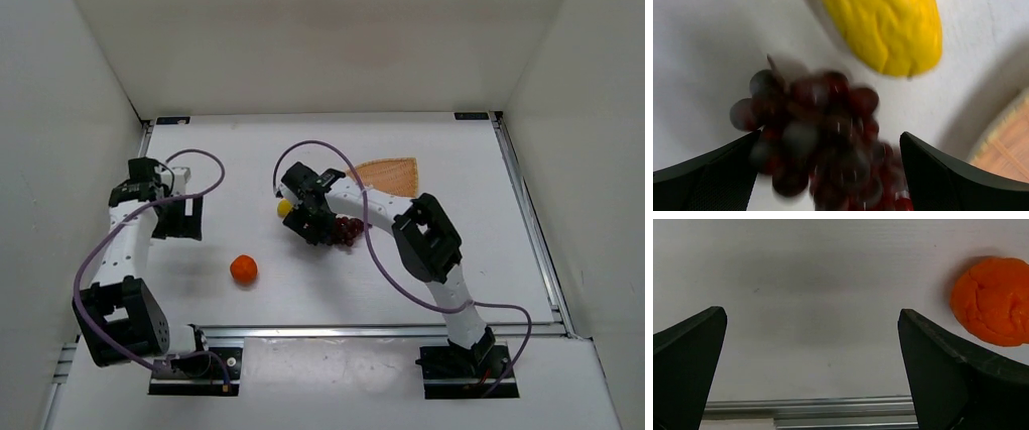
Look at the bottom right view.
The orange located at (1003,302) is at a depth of 8 inches.
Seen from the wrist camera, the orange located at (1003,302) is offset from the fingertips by 5 inches right.
